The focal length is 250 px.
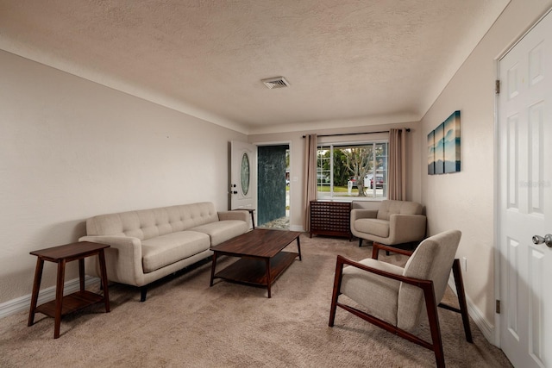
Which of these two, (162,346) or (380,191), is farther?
(380,191)

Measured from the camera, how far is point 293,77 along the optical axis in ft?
9.98

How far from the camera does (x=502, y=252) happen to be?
1.62 m

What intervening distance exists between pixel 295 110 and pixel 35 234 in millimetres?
3825

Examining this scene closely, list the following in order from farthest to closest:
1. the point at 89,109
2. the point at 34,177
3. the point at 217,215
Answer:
the point at 217,215 > the point at 89,109 > the point at 34,177

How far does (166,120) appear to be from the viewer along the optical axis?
12.4 ft

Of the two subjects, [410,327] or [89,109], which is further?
[89,109]

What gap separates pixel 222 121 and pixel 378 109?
116 inches

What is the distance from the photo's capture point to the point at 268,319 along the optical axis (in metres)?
2.05

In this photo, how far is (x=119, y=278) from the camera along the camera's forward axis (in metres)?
2.37

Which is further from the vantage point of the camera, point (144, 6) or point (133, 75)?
point (133, 75)

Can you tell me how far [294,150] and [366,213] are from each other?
2044 mm

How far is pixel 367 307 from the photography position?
1708 mm

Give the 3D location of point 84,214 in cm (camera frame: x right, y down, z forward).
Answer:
(-208, 33, 270)

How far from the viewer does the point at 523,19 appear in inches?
54.8

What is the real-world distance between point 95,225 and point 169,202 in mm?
1261

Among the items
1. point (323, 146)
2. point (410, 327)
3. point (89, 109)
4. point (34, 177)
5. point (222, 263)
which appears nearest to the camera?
point (410, 327)

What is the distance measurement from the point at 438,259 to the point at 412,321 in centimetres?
40

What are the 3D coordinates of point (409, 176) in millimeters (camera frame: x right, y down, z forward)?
(2527, -147, 4723)

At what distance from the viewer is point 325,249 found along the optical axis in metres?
4.12

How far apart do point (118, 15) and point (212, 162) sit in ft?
10.0

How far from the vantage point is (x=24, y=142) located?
2.25 meters

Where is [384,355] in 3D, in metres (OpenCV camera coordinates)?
(0.70, 1.12, 1.62)
